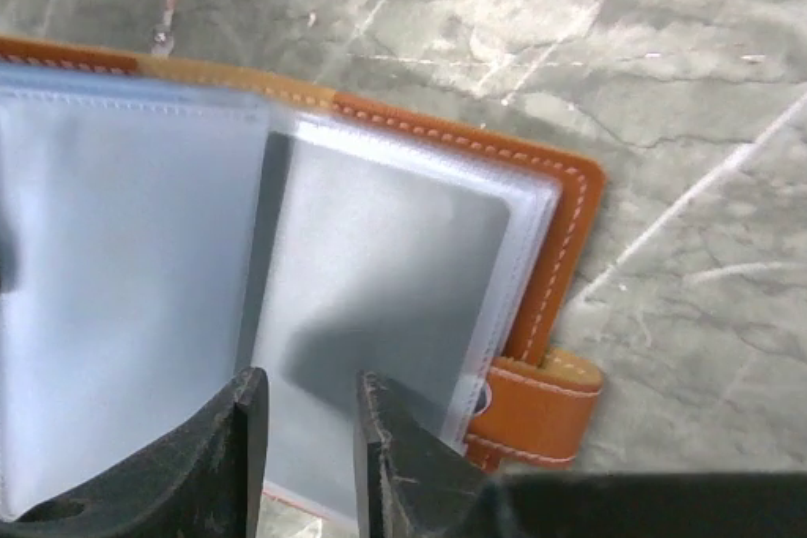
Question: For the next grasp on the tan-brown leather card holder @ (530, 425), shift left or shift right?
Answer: Right, I think.

